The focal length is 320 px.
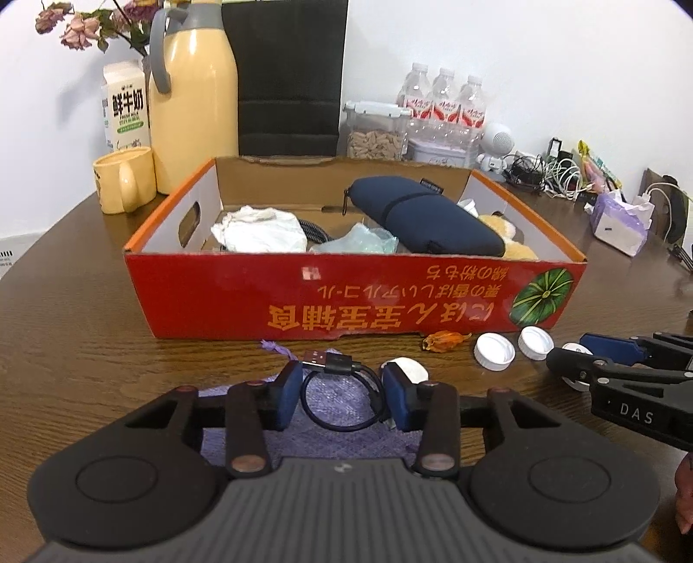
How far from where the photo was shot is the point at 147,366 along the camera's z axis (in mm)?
182

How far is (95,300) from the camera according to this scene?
0.226m

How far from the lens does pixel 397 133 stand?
20.21 inches

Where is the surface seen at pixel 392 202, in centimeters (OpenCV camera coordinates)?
(3.6, -6.5, 23.4)

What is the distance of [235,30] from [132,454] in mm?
607

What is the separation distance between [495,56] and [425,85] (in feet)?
0.666

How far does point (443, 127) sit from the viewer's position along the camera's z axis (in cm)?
58.5

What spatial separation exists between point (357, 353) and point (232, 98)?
1.344ft

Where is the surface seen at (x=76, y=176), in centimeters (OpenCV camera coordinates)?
(-68.2, -28.8, 57.4)

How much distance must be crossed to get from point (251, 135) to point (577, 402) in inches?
23.24

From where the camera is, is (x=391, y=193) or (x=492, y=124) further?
(x=492, y=124)

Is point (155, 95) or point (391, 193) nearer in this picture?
point (391, 193)

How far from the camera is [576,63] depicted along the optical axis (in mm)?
514

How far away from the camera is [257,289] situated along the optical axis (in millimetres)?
179

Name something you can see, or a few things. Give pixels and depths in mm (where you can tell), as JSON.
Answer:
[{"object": "purple pouch", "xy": [338, 433], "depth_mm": 157}, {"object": "coiled black USB cable", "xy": [338, 389]}, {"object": "navy pouch", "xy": [425, 221], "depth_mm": 212}, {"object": "yellow thermos", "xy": [192, 90], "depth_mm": 338}, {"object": "red cardboard box", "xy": [355, 298], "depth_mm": 191}]

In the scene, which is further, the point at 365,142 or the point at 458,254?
the point at 365,142

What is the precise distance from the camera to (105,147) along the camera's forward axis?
55.1 centimetres

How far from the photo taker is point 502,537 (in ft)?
0.120
